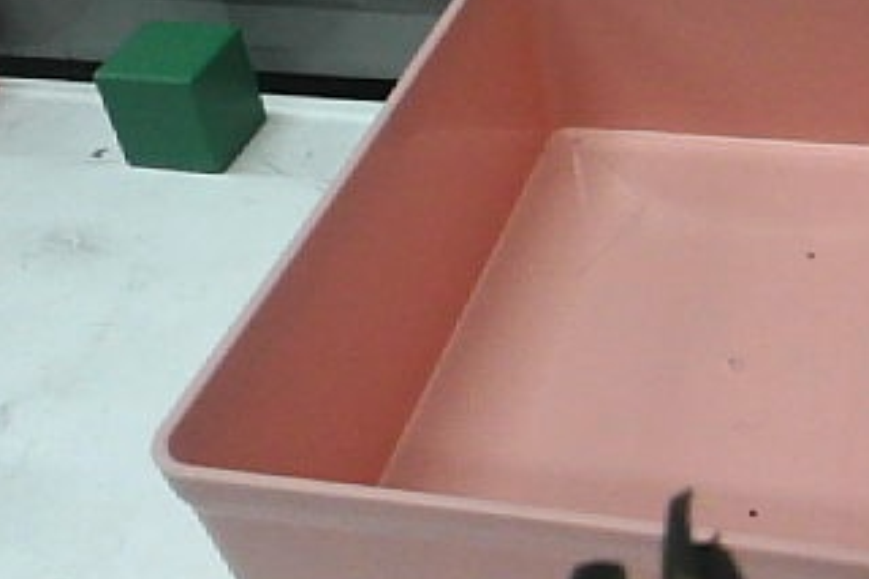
the pink bin at (x=734, y=210) to the green cube at (x=180, y=93) dist	24.8 cm
the green cube distance from viewpoint	58.8 cm
the green cube width, estimated	6.4 cm
